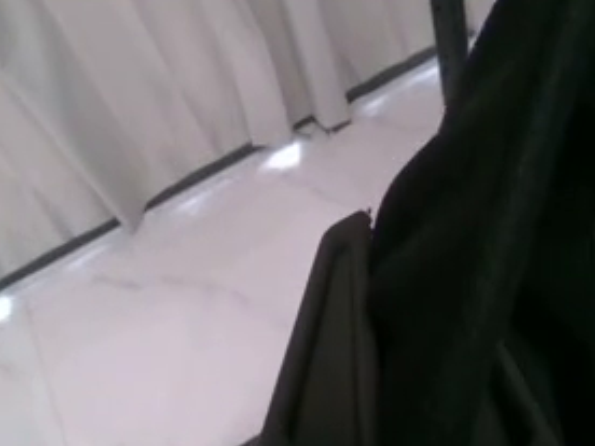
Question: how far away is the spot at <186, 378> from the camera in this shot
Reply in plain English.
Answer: The camera sees the spot at <186, 378> at a depth of 135.1 centimetres.

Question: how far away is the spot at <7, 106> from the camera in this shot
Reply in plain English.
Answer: The camera sees the spot at <7, 106> at a depth of 141.5 centimetres.

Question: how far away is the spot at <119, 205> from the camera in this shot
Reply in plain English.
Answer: The camera sees the spot at <119, 205> at a depth of 160.2 centimetres.

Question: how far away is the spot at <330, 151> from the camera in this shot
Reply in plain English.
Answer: The camera sees the spot at <330, 151> at a depth of 168.2 centimetres.

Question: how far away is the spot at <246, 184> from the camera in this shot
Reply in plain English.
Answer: The camera sees the spot at <246, 184> at a depth of 167.6 centimetres.

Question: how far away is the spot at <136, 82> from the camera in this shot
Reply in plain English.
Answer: The camera sees the spot at <136, 82> at a depth of 154.2 centimetres.

